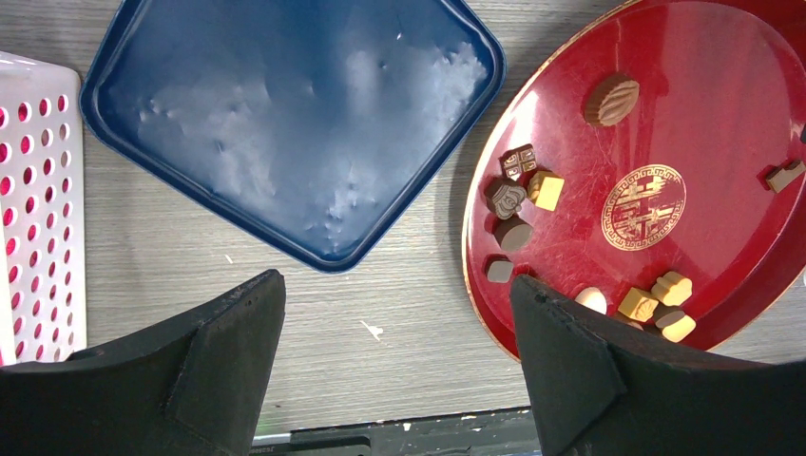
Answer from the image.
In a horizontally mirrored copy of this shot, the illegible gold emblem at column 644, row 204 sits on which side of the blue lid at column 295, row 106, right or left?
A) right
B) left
B)
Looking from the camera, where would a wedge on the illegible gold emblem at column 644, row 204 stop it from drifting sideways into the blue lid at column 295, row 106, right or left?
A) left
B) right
A)
